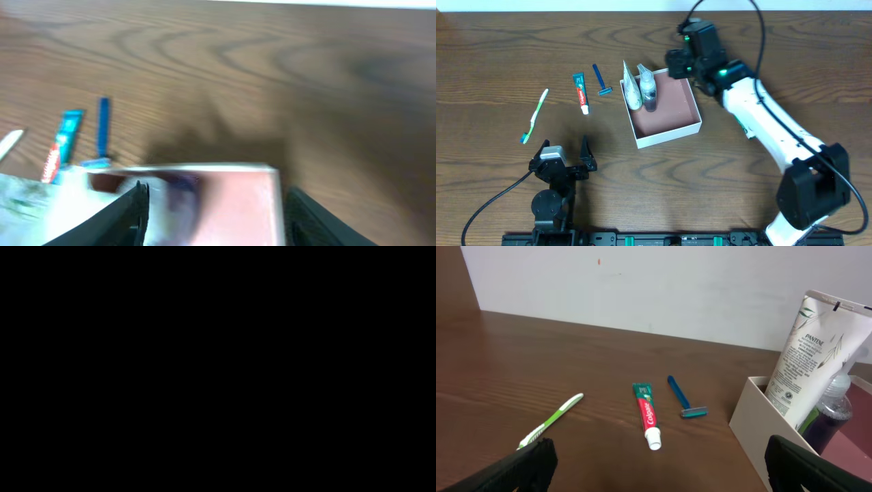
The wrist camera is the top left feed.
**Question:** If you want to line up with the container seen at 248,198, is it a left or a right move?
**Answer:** right

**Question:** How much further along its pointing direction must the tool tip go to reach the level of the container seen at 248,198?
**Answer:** 131 mm

